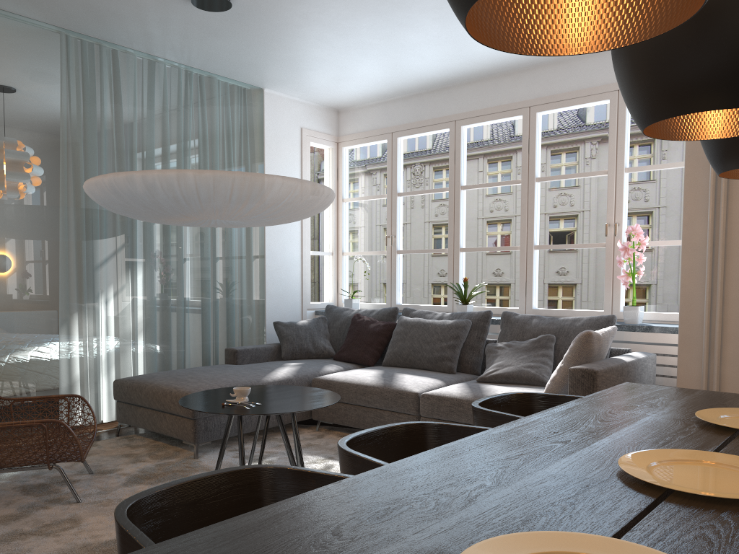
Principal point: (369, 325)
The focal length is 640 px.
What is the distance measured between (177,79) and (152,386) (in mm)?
2441

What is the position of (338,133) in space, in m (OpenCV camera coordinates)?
(-0.31, -1.90, 6.35)

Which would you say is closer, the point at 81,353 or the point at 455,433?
the point at 455,433

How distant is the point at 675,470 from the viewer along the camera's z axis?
1.41 metres

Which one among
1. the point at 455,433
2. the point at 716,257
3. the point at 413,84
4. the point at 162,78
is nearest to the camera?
the point at 455,433

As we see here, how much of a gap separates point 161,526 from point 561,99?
179 inches

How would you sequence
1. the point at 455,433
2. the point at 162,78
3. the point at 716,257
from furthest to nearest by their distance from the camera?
the point at 162,78
the point at 716,257
the point at 455,433

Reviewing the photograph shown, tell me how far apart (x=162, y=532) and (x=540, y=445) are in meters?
0.92

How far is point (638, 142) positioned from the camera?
55111 millimetres

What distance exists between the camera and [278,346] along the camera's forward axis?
17.8ft

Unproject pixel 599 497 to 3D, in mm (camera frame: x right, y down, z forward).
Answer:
(444, 333, 1234)

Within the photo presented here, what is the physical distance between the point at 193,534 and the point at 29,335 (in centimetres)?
374

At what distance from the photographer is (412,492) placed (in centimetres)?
126

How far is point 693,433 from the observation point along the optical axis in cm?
176

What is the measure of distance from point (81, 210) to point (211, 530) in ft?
13.0

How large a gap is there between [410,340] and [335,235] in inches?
77.5

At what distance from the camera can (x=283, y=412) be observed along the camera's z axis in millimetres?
3031

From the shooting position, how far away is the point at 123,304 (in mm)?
4715

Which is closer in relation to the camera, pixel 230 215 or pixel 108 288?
pixel 230 215

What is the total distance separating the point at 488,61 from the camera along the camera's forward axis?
4915 millimetres

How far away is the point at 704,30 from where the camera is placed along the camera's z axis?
3.70 ft

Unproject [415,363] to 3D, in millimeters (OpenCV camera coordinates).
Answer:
(342, 285, 4760)

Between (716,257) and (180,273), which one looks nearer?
(716,257)
